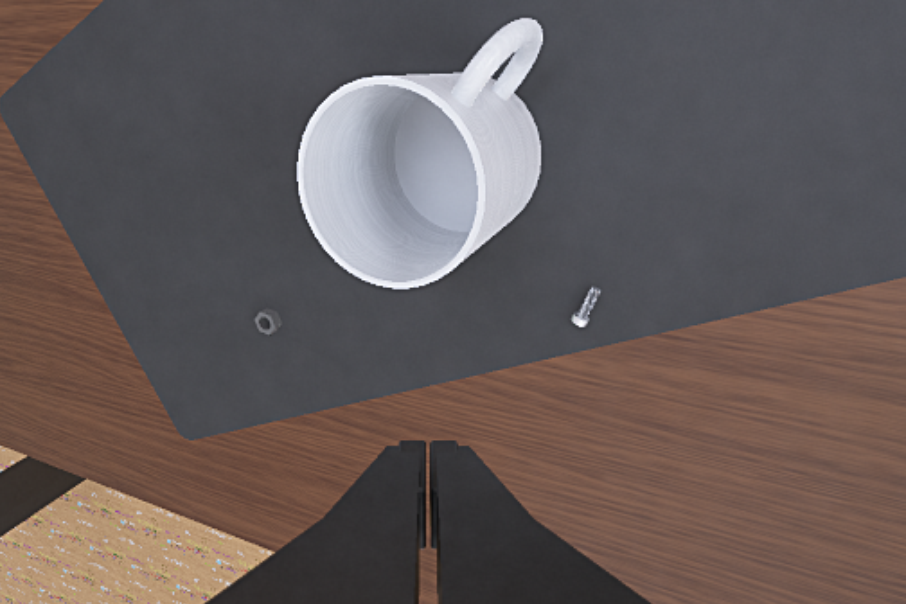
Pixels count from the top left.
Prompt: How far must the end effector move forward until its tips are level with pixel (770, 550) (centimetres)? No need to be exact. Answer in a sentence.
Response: The forward offset of pixel (770, 550) from the gripper's fingertips along the gripper's axis is 18 cm.

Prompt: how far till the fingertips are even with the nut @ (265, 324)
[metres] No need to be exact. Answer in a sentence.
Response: Ignoring sideways offset, the nut @ (265, 324) is ahead of the fingertips along the gripper's axis by 0.30 m.

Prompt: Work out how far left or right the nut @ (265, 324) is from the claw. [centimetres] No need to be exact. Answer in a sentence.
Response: Measured left/right from the fingertips, the nut @ (265, 324) sits 12 cm to the left.

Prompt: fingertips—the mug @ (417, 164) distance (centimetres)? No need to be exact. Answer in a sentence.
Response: Measured at the fingertips, my distance to the mug @ (417, 164) is 25 cm.

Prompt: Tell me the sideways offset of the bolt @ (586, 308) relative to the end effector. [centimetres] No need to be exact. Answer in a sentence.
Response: The lateral shift required before the jaws line up with the bolt @ (586, 308) is 9 cm to the right.

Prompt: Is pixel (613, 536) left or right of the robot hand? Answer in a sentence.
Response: Aligning the TCP with pixel (613, 536) requires a shift to the right.

